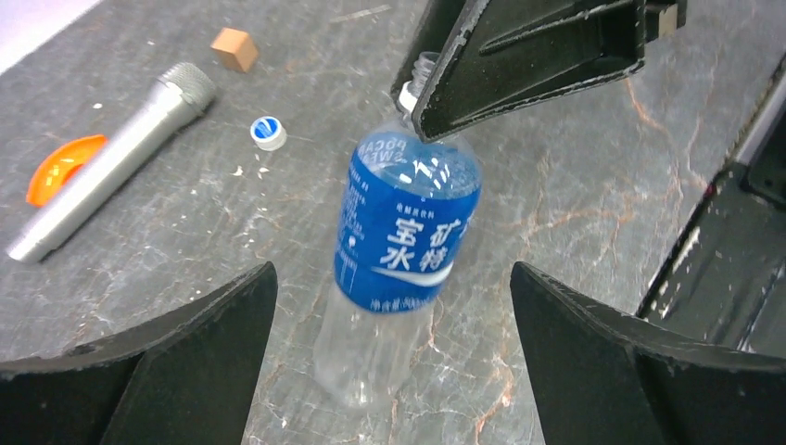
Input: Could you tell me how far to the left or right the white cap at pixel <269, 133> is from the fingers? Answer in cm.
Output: 12.0 centimetres left.
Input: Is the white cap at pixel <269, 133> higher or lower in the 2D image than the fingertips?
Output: Higher.
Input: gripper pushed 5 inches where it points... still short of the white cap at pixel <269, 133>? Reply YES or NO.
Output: YES.
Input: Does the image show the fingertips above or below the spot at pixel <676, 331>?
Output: Above.
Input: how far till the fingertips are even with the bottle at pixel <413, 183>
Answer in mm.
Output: 32 millimetres.
